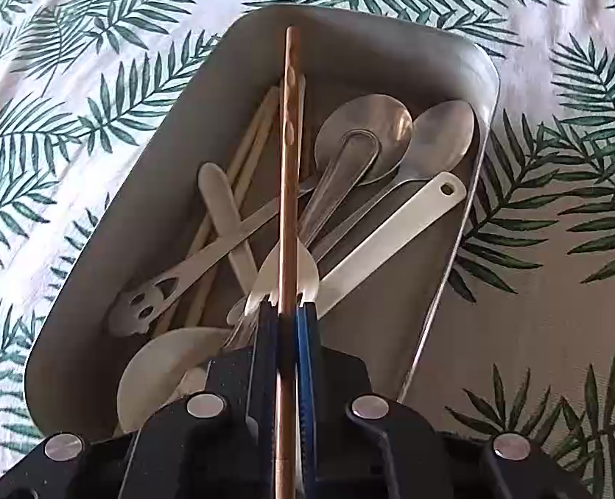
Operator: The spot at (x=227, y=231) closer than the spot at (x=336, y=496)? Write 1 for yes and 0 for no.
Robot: 0
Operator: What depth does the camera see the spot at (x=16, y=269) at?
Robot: It's about 0.220m away.
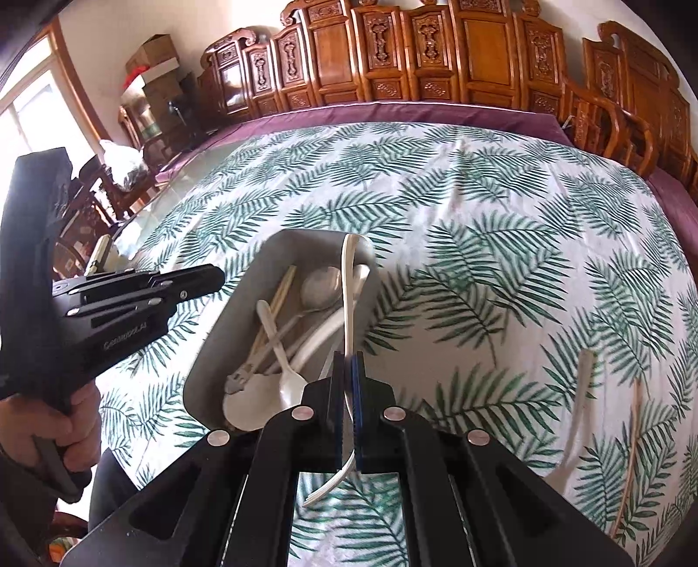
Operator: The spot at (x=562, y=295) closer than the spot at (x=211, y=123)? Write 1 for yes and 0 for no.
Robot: 1
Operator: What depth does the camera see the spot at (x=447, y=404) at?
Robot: It's about 0.195m away.
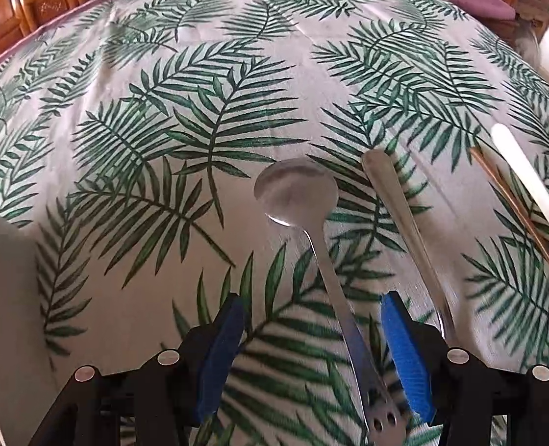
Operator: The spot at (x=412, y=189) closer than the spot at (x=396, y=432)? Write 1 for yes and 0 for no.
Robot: 0
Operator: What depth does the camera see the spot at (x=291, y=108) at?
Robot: It's about 0.195m away.
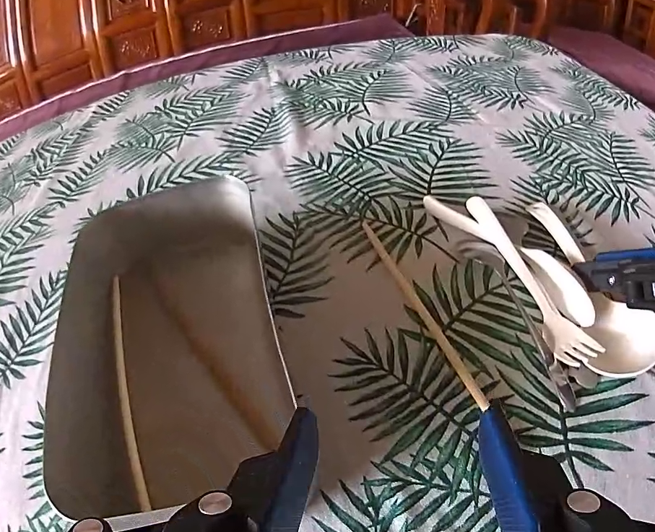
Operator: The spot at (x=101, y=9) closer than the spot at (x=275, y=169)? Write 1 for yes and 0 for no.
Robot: 0
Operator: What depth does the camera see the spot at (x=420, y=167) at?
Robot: It's about 0.377m away.
